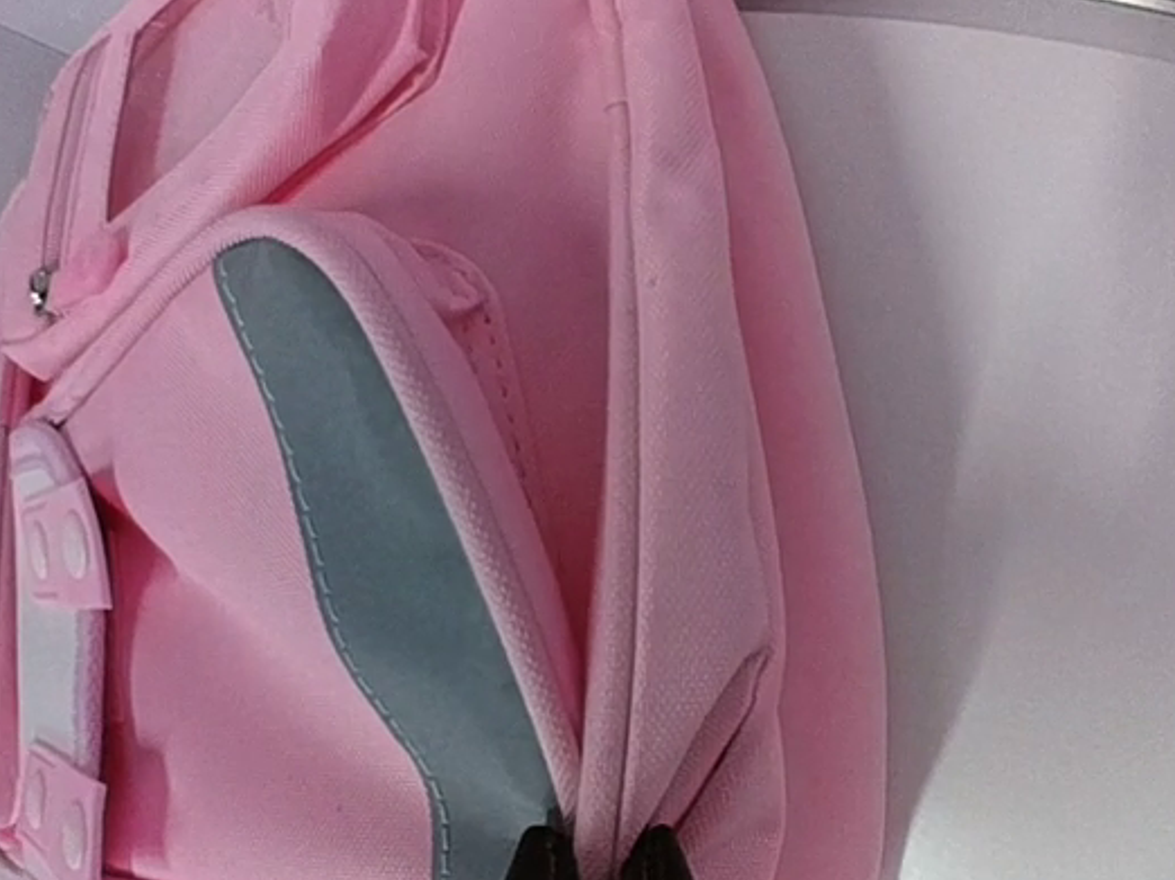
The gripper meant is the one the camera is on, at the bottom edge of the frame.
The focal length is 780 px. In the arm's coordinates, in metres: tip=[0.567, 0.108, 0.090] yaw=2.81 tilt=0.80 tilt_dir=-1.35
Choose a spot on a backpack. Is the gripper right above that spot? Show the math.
Backpack: at (656, 262)
Going straight down, the gripper lands at: (633, 853)
Error right in the picture ~ 0.005 m
Error up in the picture ~ 0.081 m
Picture right, in the arm's axes = (cos(yaw), sin(yaw)) = (cos(2.81), sin(2.81)) = (-0.946, 0.326)
Picture up, in the arm's axes = (-sin(yaw), cos(yaw)) = (-0.326, -0.946)
Move = error right * picture right + error up * picture up = 0.005 * (-0.946, 0.326) + 0.081 * (-0.326, -0.946) = (-0.031, -0.075) m
New position = tip + move = (0.567, 0.108) + (-0.031, -0.075) = (0.536, 0.033) m
Distance to move = sqrt((-0.031)**2 + (-0.075)**2) = 0.081 m
Lined up (within 0.02 m)? 0.081 >= 0.02, so no
